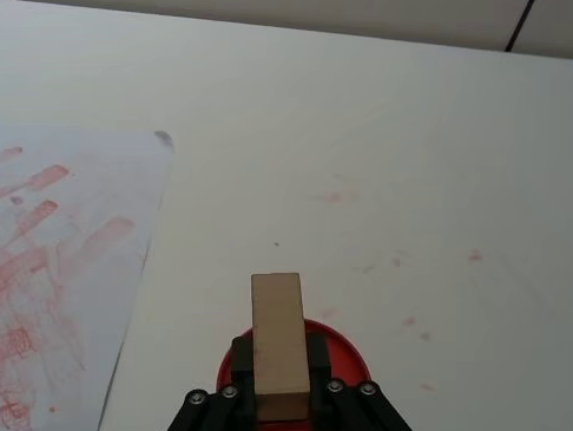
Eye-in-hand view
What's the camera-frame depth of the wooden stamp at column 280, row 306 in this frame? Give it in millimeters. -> 163
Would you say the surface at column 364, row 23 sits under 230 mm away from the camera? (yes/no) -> No.
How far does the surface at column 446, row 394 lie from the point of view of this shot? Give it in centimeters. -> 20.3
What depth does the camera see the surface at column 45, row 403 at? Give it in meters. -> 0.188
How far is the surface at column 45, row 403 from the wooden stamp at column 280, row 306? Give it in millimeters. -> 112
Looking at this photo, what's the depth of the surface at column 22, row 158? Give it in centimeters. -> 27.0
